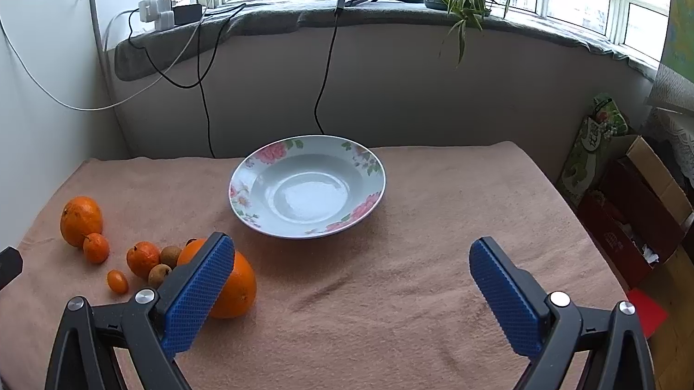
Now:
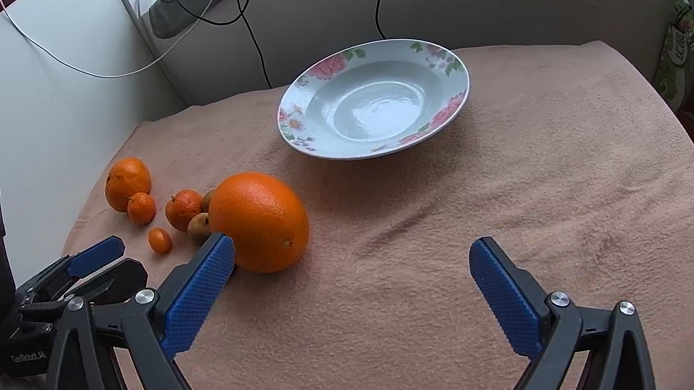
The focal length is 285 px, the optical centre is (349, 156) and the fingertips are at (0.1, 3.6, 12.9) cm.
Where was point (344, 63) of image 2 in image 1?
[285, 151]
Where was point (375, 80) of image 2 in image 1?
[309, 170]
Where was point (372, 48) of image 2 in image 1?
[309, 141]
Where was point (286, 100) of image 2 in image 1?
[235, 178]
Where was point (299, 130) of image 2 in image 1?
[246, 207]
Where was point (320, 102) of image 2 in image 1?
[263, 183]
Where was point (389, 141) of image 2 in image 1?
[318, 225]
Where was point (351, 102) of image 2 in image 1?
[287, 187]
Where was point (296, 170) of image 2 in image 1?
[240, 240]
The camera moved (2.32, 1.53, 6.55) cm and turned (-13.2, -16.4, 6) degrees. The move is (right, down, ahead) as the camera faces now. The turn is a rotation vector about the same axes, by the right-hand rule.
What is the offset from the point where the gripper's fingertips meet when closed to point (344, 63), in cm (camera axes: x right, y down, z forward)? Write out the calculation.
Match in image 1: (285, 151)
Lens distortion: too large to triangulate
Depth by eye ≈ 31.0 cm
Right of the camera ≈ -0.6 cm
Down from the camera ≈ -10.5 cm
Offset = (right, down, depth) − fingertips = (-0.6, -10.5, 31.0) − (0.1, 3.6, 12.9) = (-0.7, -14.1, 18.1) cm
Between the fingers? no
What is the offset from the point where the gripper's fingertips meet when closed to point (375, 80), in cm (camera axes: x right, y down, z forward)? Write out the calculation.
Match in image 1: (309, 170)
Lens distortion: too large to triangulate
Depth by eye ≈ 29.8 cm
Right of the camera ≈ 2.8 cm
Down from the camera ≈ -8.2 cm
Offset = (right, down, depth) − fingertips = (2.8, -8.2, 29.8) − (0.1, 3.6, 12.9) = (2.7, -11.8, 16.9) cm
Between the fingers? no
